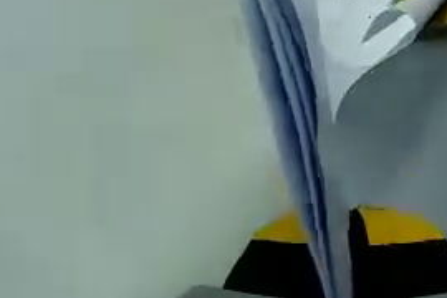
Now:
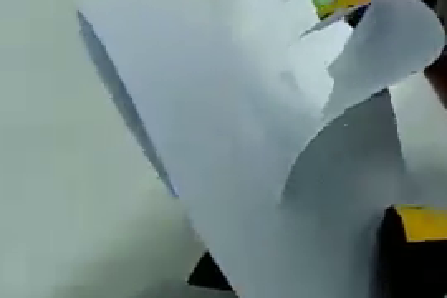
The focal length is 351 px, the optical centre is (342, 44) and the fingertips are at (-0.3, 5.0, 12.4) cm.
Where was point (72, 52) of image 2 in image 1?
[128, 68]
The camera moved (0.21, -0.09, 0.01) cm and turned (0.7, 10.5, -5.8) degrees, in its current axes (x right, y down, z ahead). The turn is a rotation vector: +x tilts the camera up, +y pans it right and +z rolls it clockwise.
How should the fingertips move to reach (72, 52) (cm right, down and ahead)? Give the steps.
In image 1: (128, 68)
Lens distortion: too large to triangulate
Estimated depth ≈ 17.8 cm
Right of the camera ≈ -17.6 cm
Down from the camera ≈ 0.5 cm
From the fingertips = (right, down, depth) - fingertips = (-17.6, 0.5, 17.8) - (-0.3, 5.0, 12.4) = (-17.3, -4.5, 5.4) cm
Between the fingers? no
